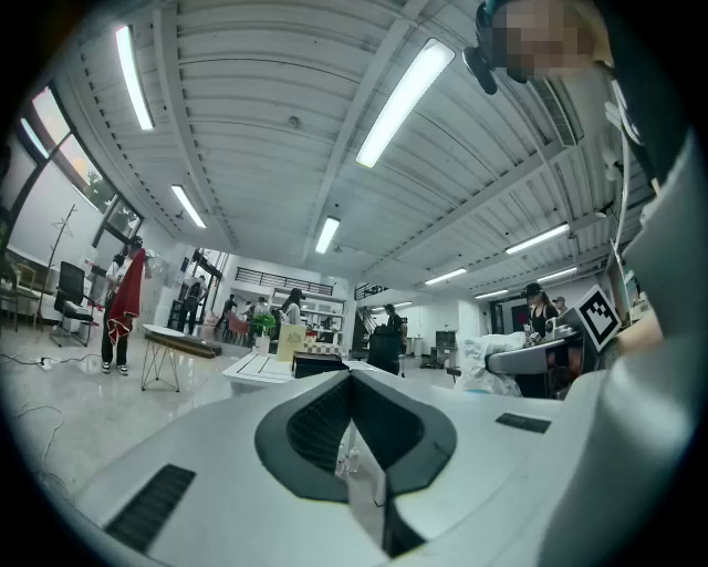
Check whether the distance from the camera to pixel (462,225) exceeds 22 feet. Answer in JSON. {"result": false}
Depth to pixel (217,185), please. Report lengths in feet. Answer in JSON. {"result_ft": 6.9}
What's the as-the-crow-flies distance from pixel (318,370) to pixel (366,270)? Report lengths in feet. Answer in JSON. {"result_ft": 15.2}
I'm trying to figure out if pixel (435,185) or pixel (309,203) is closer to the camera. Which? Answer in JSON. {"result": "pixel (435,185)"}
